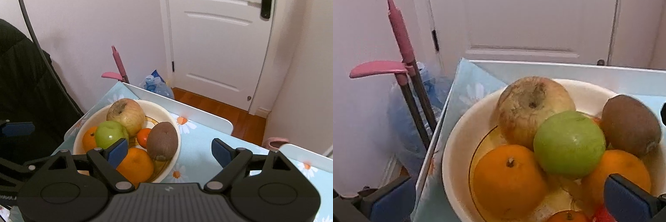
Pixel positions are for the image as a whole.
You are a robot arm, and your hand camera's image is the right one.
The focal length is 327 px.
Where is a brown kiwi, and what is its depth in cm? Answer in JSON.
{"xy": [631, 125], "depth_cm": 26.8}
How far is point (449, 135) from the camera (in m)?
0.293
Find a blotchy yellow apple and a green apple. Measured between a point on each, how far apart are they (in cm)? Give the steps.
Blotchy yellow apple: pixel (534, 104), depth ≈ 27.5 cm
Green apple: pixel (569, 144), depth ≈ 22.4 cm
Difference across the image ≈ 3.5 cm
Depth difference = 27.5 − 22.4 = 5.1 cm
Distance = √(difference across the image² + depth difference²) = √(3.5² + 5.1²) = 6.2 cm
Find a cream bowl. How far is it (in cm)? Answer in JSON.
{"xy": [455, 152], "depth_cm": 28.5}
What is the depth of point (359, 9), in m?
0.877
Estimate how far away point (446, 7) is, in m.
1.268
